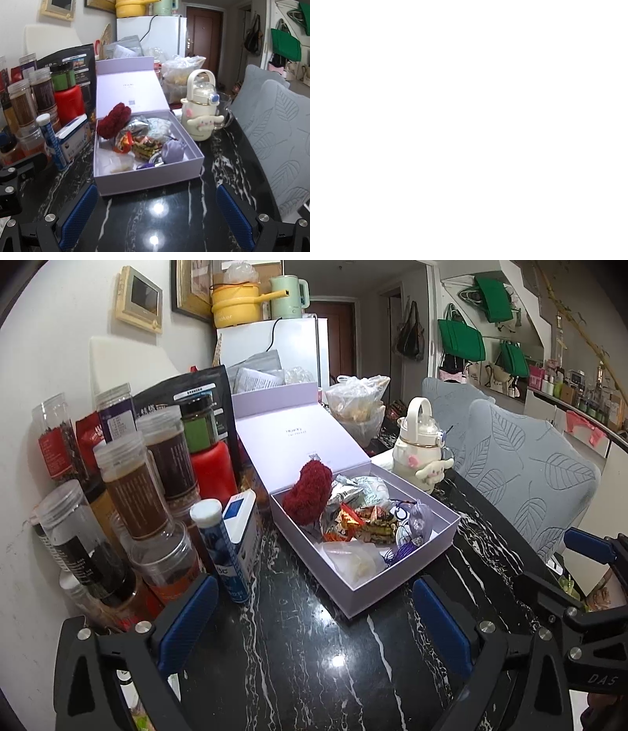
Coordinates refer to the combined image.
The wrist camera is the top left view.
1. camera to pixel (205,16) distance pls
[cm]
304 cm
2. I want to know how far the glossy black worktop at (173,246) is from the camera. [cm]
20 cm
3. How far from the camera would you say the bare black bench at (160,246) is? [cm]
20 cm
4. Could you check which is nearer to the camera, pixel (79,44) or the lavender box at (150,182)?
The lavender box at (150,182)
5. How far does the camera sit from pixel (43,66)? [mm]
410 mm
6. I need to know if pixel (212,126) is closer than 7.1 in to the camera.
No
